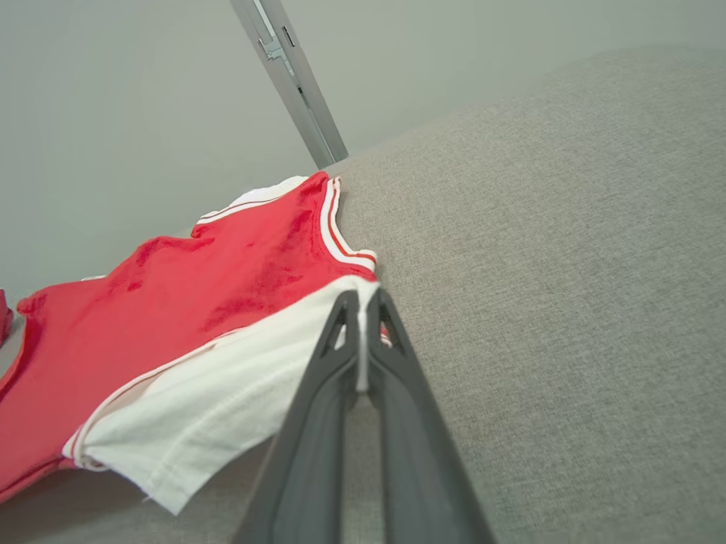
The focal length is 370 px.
Check whether pixel (x=374, y=269) lies at a greater depth than pixel (x=137, y=113). Reply YES or NO. NO.
Is pixel (x=592, y=359) at a shallower depth than pixel (x=441, y=162)? Reply YES or NO. YES.
What distance separates pixel (x=521, y=180) from the camera? Roughly is fine. 11 in.
I want to know how far pixel (x=105, y=169) is from pixel (x=592, y=359). Roughly is fine. 34 in.
Depth estimate for pixel (x=597, y=36), please. Roughly is fine. 26 in.
What's the camera's distance to pixel (x=105, y=169)? Roughly is fine. 28 in.
